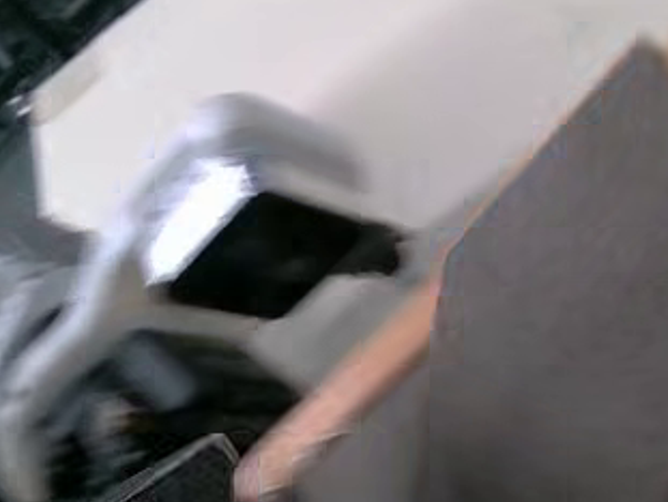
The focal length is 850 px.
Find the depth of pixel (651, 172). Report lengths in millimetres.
114mm
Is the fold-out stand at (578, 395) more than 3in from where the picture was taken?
yep
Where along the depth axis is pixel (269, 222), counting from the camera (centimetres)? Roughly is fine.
18cm
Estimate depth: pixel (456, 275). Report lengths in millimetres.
133mm
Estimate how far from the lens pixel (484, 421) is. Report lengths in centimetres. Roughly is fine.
12cm
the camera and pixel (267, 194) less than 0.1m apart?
nope
